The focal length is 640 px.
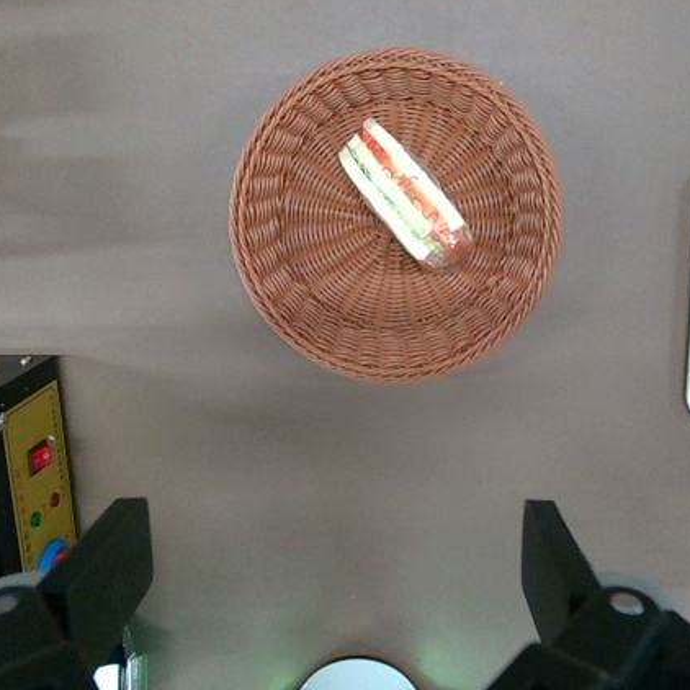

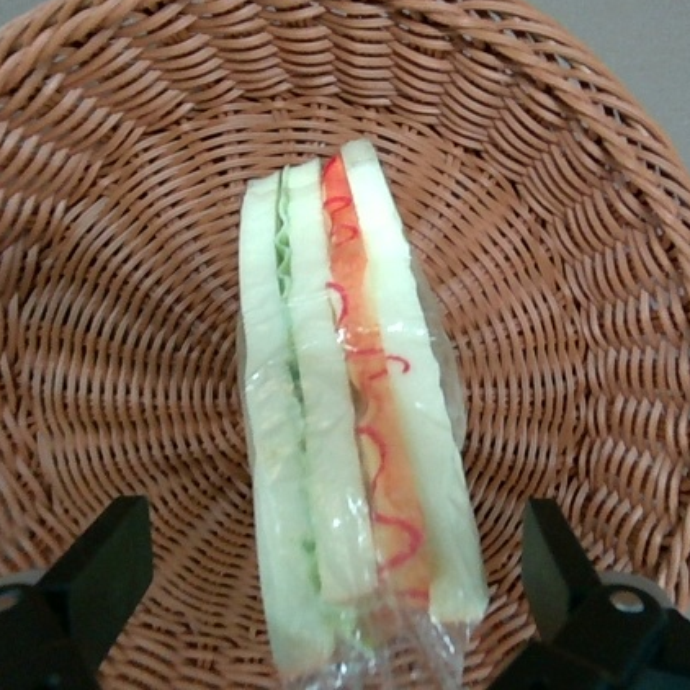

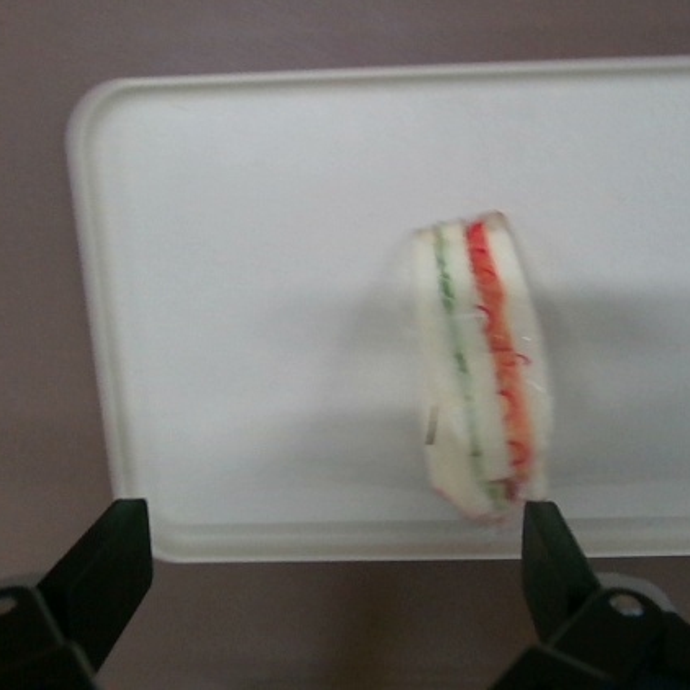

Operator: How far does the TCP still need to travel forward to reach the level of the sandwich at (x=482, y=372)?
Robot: 138 millimeters
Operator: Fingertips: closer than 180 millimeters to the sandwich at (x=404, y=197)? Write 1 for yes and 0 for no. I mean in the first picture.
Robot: 0
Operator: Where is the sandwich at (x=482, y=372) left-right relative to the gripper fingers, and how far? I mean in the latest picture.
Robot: 58 millimeters to the right
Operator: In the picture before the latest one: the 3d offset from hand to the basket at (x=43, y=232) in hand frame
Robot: 114 millimeters to the left, 67 millimeters up and 80 millimeters forward
